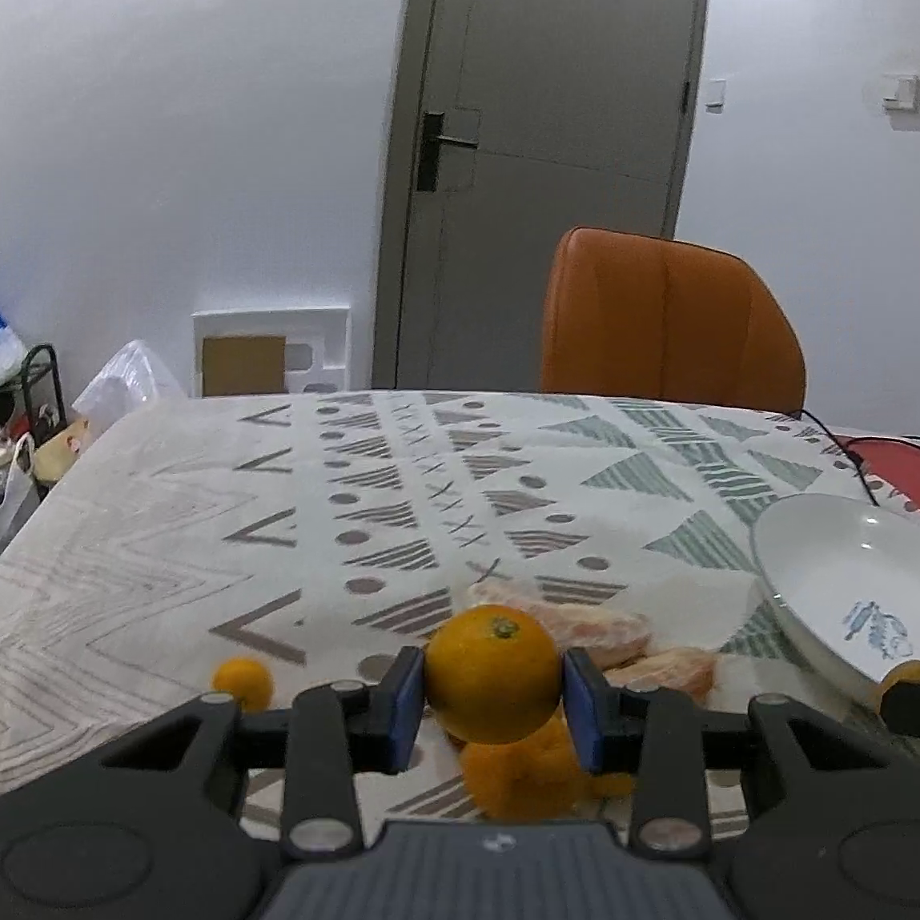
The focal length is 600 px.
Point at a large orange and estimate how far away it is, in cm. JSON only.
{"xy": [492, 669], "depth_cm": 12.9}
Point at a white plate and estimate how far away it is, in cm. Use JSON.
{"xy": [869, 590], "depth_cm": 33.1}
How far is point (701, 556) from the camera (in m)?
0.346
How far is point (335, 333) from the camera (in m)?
1.584
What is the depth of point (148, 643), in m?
0.230
